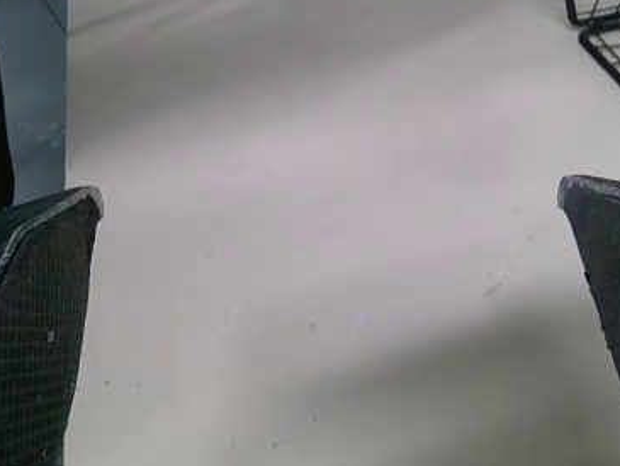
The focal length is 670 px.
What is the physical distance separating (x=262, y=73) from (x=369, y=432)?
0.554 feet

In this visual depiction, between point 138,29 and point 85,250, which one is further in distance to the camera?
point 138,29

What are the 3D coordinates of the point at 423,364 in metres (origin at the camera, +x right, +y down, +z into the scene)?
(0.031, 0.036, 0.191)

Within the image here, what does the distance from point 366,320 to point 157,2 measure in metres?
0.220

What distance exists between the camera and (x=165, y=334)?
8.17 inches

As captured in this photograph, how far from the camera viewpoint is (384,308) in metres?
0.206

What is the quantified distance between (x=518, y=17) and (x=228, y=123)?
14.1cm

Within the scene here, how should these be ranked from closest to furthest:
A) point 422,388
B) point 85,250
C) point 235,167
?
1. point 85,250
2. point 422,388
3. point 235,167

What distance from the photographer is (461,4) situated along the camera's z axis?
312mm

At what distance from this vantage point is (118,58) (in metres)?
0.308

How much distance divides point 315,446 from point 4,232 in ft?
0.406

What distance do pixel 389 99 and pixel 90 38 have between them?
15.7 cm

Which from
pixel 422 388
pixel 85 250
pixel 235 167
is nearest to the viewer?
pixel 85 250

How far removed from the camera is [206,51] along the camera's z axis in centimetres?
30.5

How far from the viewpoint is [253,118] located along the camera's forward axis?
27.2 cm

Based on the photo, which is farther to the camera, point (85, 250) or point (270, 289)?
point (270, 289)

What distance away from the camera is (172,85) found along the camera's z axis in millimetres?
291

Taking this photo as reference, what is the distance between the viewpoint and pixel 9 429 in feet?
0.222

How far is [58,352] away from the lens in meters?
0.082

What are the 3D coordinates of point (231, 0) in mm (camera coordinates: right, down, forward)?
(-40, -118, 331)

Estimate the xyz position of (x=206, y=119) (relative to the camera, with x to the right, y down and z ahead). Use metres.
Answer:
(-0.043, -0.047, 0.274)

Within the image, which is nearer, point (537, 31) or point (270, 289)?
point (270, 289)
